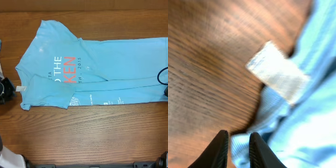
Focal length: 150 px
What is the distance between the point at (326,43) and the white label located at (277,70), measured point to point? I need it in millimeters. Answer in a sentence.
The point at (326,43) and the white label located at (277,70) sit about 44 mm from each other.
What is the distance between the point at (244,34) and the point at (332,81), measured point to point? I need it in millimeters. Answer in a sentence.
The point at (244,34) and the point at (332,81) sit about 88 mm from each other.
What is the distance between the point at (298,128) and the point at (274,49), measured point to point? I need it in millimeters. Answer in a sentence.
The point at (298,128) and the point at (274,49) sit about 75 mm from each other.
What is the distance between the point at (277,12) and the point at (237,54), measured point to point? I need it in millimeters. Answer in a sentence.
The point at (277,12) and the point at (237,54) sit about 40 mm from each other.
